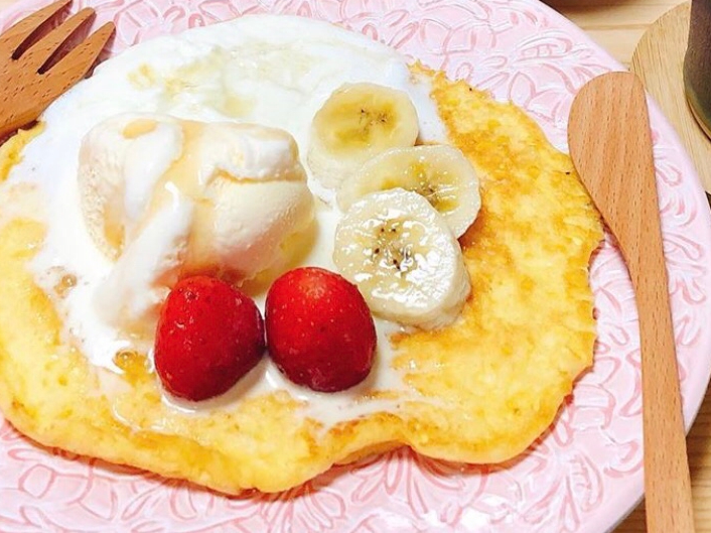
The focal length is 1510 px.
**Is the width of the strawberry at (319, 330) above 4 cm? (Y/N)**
N

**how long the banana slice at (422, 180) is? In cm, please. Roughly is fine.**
4 cm

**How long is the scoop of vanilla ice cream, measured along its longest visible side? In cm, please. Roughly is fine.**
6 cm

